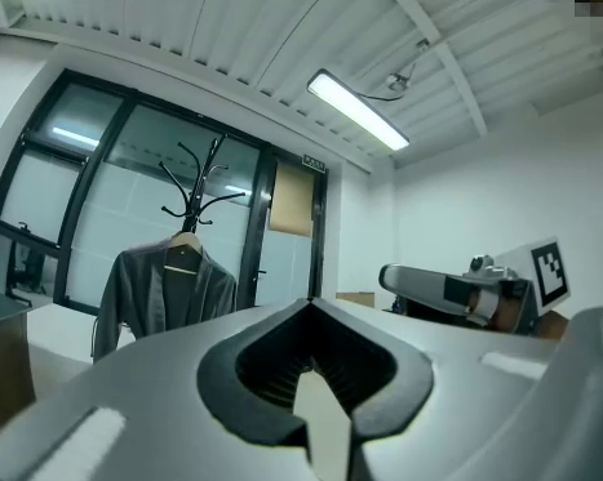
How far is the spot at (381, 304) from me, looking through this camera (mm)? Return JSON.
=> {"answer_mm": 2348}
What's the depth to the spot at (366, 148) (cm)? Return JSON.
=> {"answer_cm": 249.7}
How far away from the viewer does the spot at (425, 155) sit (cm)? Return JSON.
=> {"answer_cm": 220.3}
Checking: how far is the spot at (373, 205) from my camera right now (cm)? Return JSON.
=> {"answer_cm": 258.2}
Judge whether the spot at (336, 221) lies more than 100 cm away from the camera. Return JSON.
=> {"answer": true}
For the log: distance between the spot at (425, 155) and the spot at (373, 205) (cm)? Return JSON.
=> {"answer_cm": 102.5}
